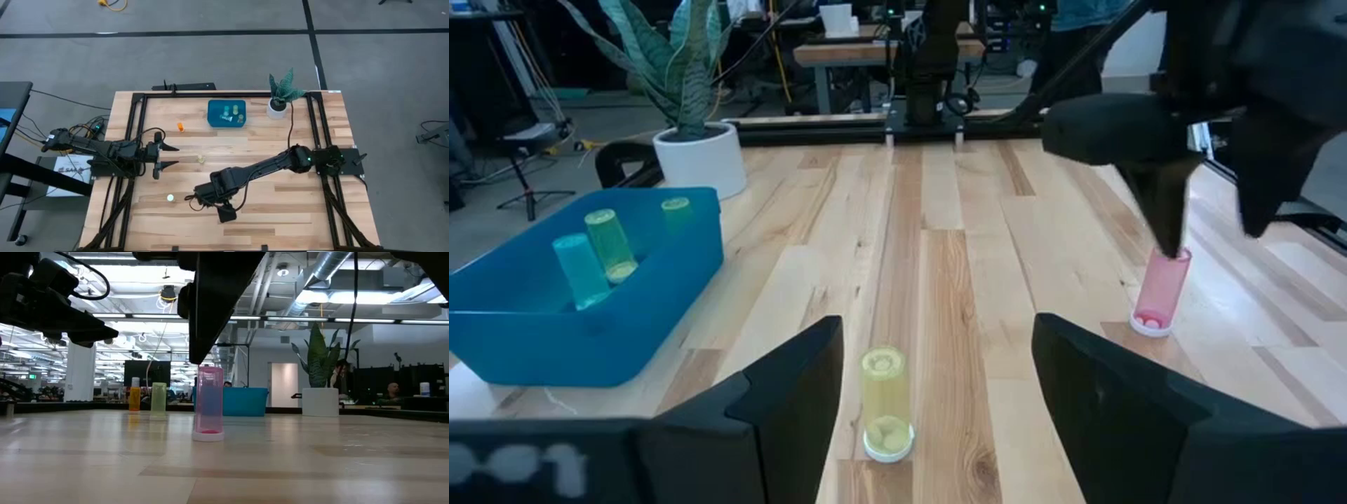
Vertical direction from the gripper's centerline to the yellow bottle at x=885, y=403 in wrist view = Down
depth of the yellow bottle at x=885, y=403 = 22.4 cm
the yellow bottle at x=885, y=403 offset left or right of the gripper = Left by 1.8 cm
